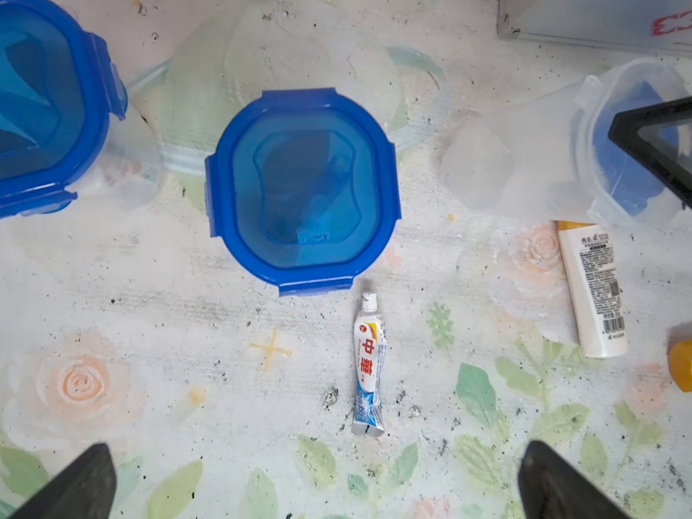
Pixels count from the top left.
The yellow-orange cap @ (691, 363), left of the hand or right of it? right
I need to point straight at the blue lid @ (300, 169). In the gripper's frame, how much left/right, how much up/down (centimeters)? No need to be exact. 1cm left / 3cm up
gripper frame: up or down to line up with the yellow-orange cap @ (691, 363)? down
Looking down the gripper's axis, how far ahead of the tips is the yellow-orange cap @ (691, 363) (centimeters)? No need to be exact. around 20cm
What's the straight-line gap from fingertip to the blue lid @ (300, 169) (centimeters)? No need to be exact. around 12cm
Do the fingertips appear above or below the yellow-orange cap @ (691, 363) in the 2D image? below
